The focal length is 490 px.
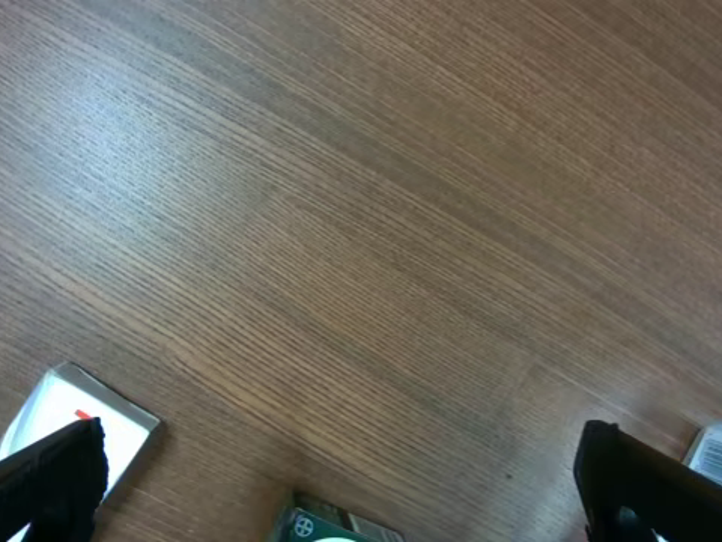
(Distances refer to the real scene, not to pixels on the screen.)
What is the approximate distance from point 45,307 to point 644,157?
32.3 cm

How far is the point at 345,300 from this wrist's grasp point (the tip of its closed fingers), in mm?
152

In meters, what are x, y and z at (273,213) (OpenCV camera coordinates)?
(-0.044, -0.029, 0.241)

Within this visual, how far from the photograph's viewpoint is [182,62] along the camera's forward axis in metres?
0.235

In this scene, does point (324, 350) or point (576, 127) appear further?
point (576, 127)

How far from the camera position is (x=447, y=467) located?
25.3 cm

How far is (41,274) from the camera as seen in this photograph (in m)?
0.220

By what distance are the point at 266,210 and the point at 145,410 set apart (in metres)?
0.111

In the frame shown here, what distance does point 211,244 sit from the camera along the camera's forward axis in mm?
235

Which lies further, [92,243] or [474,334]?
[474,334]

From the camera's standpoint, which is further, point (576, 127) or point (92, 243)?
point (576, 127)

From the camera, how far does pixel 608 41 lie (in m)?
0.279

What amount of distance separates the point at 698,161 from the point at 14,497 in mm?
342

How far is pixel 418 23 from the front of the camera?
0.258 metres

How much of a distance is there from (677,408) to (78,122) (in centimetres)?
34.9

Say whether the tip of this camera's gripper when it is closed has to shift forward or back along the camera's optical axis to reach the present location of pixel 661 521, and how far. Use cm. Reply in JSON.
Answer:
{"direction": "back", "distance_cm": 2.2}

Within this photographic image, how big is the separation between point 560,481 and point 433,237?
0.485ft

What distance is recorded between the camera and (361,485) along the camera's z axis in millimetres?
244

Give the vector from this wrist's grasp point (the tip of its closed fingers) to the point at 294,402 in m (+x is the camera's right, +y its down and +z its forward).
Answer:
(-0.029, 0.031, 0.144)

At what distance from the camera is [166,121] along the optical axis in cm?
23.3

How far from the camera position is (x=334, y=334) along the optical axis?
244mm

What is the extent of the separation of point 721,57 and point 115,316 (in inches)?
14.39

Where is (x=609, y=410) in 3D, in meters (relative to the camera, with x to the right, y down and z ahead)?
(0.136, 0.076, 0.271)

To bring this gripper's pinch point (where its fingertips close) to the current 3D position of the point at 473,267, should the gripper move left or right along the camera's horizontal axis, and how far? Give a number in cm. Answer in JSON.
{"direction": "right", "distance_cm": 6.3}

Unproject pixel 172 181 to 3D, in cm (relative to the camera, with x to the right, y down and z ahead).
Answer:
(-9.1, -4.3, 23.2)
